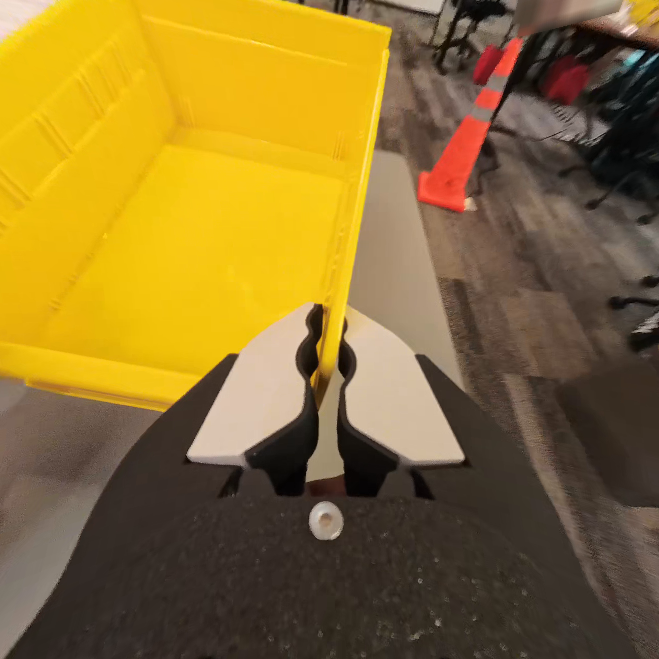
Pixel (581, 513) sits 0.894 meters from the camera.
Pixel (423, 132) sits 2.226 meters from the camera.
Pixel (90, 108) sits 0.201 meters from the camera.
